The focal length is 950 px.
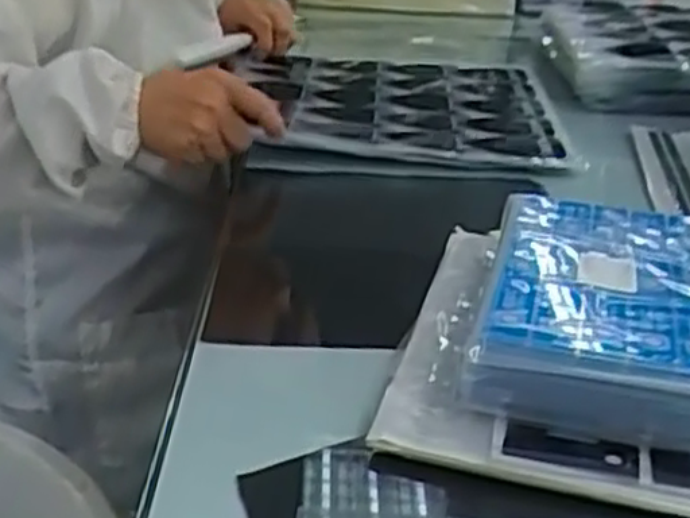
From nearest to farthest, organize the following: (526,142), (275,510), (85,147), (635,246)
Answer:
(275,510) → (635,246) → (85,147) → (526,142)

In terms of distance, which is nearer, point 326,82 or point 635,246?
point 635,246

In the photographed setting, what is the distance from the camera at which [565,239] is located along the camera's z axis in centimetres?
53.8

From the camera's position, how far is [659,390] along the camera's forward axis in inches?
16.55

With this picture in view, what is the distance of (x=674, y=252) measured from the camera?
52.4 centimetres

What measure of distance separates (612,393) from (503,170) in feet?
1.203

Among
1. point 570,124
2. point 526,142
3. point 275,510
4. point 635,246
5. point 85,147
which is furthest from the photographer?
point 570,124

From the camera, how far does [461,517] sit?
400 millimetres

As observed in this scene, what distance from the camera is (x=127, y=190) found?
0.911 meters

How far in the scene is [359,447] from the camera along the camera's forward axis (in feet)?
1.424

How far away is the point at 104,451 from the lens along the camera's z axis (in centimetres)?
94.1

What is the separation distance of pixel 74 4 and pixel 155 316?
1.022ft

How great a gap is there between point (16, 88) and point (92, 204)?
8.09 inches

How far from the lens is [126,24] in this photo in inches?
31.97

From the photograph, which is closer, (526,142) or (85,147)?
(85,147)

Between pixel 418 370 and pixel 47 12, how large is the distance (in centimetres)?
48.6

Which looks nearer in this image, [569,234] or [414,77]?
[569,234]

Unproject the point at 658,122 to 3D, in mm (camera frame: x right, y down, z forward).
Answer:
(294, -128, 894)

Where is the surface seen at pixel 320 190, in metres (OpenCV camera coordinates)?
(-0.020, -0.054, 0.758)

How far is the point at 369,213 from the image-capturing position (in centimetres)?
78.3

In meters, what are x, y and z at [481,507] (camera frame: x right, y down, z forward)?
(0.058, 0.105, 0.404)

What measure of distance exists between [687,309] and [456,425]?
0.128 m

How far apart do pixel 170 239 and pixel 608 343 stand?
575mm
